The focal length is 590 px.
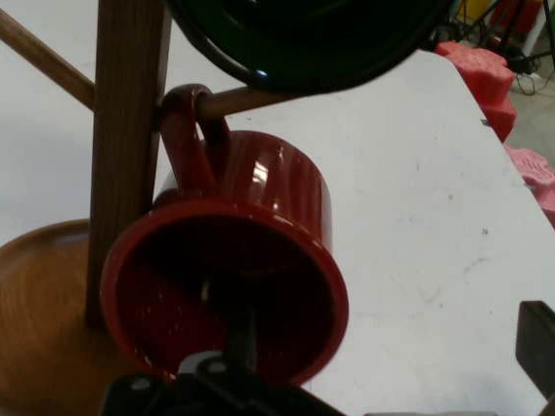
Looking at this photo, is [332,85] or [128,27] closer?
[332,85]

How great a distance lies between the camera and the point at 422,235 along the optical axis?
469mm

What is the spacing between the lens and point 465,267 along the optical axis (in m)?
0.447

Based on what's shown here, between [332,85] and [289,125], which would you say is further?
[289,125]

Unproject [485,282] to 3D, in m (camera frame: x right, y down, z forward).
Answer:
(0.152, 0.055, 0.436)

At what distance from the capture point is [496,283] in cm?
43.8

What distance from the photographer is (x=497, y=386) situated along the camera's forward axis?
35.6 centimetres

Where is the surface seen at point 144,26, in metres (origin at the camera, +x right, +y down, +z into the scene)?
(-0.047, -0.064, 0.212)

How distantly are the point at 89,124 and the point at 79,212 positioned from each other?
120mm

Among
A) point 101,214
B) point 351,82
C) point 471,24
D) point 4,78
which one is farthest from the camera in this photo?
point 471,24

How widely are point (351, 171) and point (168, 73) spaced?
22.2 centimetres

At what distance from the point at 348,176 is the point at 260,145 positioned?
0.256m

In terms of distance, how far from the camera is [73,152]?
459mm

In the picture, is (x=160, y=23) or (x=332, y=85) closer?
(x=332, y=85)

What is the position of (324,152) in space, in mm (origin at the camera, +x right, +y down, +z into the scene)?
(44, -51, 545)

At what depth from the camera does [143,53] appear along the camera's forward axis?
0.218 metres

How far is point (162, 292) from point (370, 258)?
18.8 cm

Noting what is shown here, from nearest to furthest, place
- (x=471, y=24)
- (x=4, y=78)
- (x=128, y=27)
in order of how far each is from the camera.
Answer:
(x=128, y=27) < (x=4, y=78) < (x=471, y=24)

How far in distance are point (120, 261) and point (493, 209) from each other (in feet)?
1.271

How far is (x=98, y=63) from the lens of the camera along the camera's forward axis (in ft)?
0.736

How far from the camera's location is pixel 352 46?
0.662 ft

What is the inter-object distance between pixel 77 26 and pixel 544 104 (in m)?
2.238

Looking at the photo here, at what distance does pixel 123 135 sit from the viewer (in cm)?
23.9
